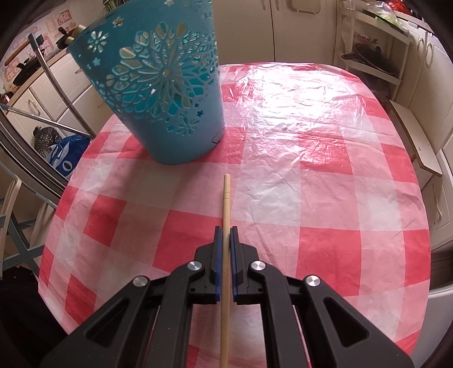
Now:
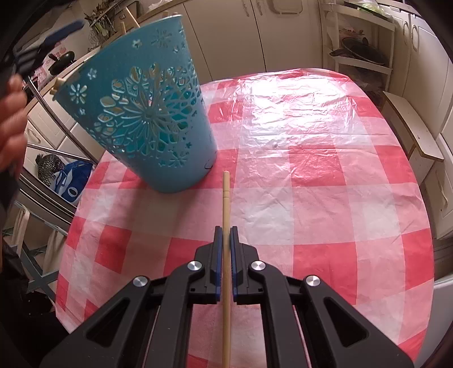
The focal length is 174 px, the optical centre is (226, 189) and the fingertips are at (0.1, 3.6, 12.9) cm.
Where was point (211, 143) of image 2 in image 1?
[221, 117]
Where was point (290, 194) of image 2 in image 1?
[298, 175]
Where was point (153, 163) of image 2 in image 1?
[161, 127]
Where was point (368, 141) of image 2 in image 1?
[375, 138]
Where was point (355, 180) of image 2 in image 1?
[361, 171]
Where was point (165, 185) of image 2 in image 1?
[169, 155]
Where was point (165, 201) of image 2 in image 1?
[166, 173]
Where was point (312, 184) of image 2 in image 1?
[320, 169]
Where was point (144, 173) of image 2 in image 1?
[148, 139]
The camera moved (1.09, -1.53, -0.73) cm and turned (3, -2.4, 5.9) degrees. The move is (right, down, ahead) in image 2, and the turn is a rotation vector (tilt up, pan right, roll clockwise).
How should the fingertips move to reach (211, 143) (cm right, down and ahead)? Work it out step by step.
Same point in image 1: (221, 117)
Lens distortion: too large to triangulate
Estimated depth ≈ 17.6 cm
Right of the camera ≈ -1.6 cm
Down from the camera ≈ -4.8 cm
From the fingertips = (right, down, depth) - fingertips = (-1.6, -4.8, 17.6) - (0.1, 3.6, 12.9) = (-1.7, -8.4, 4.7) cm
Between the fingers? no
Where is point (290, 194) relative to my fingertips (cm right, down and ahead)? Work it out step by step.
Same point in image 1: (298, 175)
Lens distortion: small
With the camera's turn undone = (298, 175) rotated by (-3, 2.4, -5.9) degrees = (305, 176)
Parallax in y = 176 - 194 = -18 px
Pixels from centre = 176 - 189 = -13 px
Depth = (focal length · move down - pixels from centre · move ahead) / parallax = (174 · (-1.53) - (-13) · (-0.73)) / (-18) = (-266.22 - 9.49) / (-18) = -275.71 / (-18) = 15.3 cm
Right of the camera ≈ 5.9 cm
Down from the camera ≈ 0.4 cm
From the fingertips = (right, down, depth) - fingertips = (5.9, 0.4, 15.3) - (0.1, 3.6, 12.9) = (5.8, -3.2, 2.4) cm
Between the fingers? no
